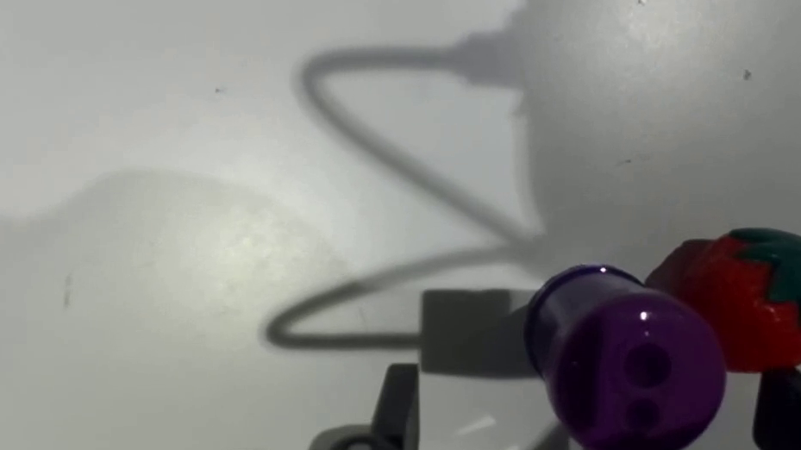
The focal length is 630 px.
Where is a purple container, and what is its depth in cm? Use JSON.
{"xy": [627, 359], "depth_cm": 15.6}
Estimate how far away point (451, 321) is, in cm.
21.3
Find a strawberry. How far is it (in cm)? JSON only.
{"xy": [757, 281], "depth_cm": 17.2}
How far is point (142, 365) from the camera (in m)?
0.212
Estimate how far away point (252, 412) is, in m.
0.217
